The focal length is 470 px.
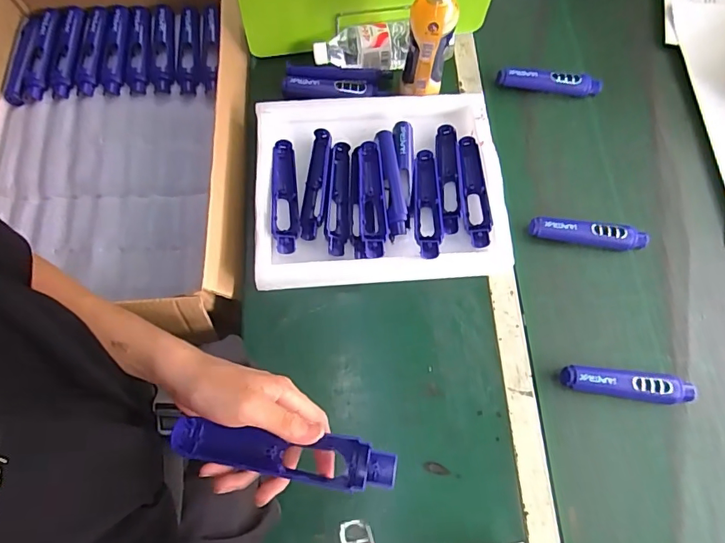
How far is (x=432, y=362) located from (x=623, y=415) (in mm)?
259

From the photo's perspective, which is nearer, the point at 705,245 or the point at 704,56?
the point at 705,245

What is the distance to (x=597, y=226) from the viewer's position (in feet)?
2.26

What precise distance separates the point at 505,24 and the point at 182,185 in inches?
24.65

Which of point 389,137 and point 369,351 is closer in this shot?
point 369,351

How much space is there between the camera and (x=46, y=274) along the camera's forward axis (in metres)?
0.38

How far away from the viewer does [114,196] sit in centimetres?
72.4

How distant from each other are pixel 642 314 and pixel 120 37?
37.69 inches

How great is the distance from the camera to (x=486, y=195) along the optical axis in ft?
2.31

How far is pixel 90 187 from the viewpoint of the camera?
0.73 meters

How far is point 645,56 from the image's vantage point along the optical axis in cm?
82.8

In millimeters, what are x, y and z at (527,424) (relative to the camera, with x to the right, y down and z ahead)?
(216, 199, 618)

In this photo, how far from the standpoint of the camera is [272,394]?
36.3 centimetres

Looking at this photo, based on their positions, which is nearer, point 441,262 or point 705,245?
point 441,262

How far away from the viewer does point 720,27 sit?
830mm

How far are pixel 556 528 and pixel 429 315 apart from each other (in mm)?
303

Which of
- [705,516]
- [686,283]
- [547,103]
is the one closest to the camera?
[705,516]

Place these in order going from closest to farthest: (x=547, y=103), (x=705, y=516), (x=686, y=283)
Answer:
(x=705, y=516) < (x=686, y=283) < (x=547, y=103)

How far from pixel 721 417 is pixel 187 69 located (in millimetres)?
958

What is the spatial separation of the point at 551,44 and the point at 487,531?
78.4 cm

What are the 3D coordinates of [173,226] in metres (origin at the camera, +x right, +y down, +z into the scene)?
(-0.289, -0.068, 0.723)

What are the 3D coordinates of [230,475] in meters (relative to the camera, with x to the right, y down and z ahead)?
(-0.101, 0.156, 0.362)

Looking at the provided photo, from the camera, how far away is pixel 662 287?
69.8 centimetres
